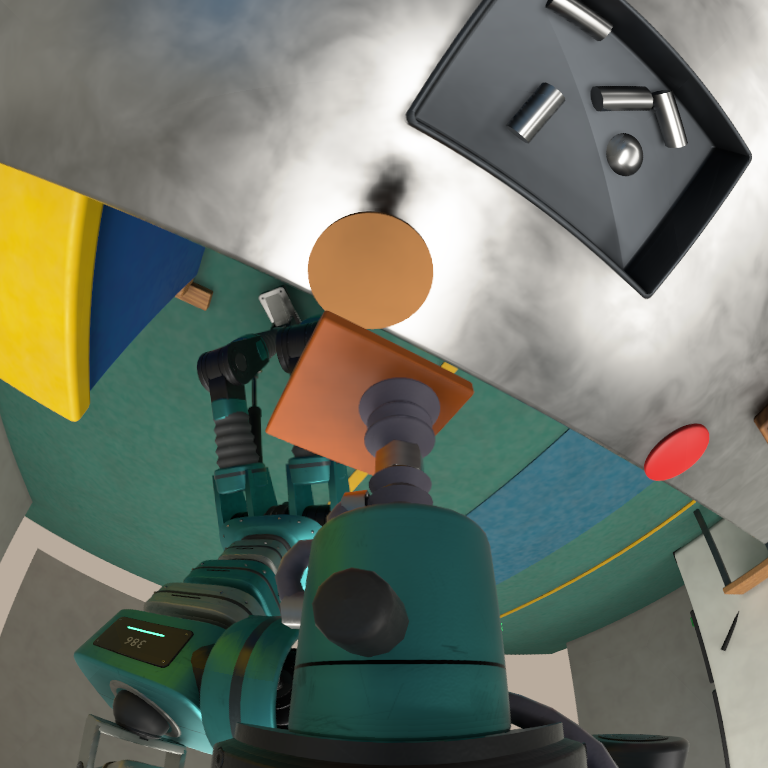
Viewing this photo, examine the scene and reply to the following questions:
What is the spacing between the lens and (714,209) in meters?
0.16

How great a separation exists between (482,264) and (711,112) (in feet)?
0.61

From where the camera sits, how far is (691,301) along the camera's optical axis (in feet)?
0.78

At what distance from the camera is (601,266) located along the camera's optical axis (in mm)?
229

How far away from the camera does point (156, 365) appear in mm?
1351

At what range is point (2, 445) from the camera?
66.99 inches

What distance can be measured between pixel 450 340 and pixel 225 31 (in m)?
0.25

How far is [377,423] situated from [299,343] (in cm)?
66.4

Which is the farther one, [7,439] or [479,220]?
[7,439]

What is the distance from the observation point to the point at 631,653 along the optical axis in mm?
3198

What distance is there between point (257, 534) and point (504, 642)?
4.51 metres

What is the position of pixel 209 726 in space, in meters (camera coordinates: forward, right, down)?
(0.216, -0.150, 0.294)

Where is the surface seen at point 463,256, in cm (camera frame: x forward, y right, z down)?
(23.3, 5.0, -8.0)

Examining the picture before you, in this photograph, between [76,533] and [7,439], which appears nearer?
[7,439]

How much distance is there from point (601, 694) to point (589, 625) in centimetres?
104.4

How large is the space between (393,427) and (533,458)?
1.69 meters

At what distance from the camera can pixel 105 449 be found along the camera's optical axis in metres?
1.71

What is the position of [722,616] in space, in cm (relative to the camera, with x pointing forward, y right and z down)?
(170.8, 249.8, 171.6)

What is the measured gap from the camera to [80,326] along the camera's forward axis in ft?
1.61

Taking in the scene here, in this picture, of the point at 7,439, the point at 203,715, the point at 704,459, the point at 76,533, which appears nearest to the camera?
the point at 203,715

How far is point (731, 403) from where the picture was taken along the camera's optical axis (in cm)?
30.2

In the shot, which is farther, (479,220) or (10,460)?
(10,460)

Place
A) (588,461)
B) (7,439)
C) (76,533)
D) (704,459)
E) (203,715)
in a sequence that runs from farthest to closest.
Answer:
(76,533) → (7,439) → (588,461) → (704,459) → (203,715)
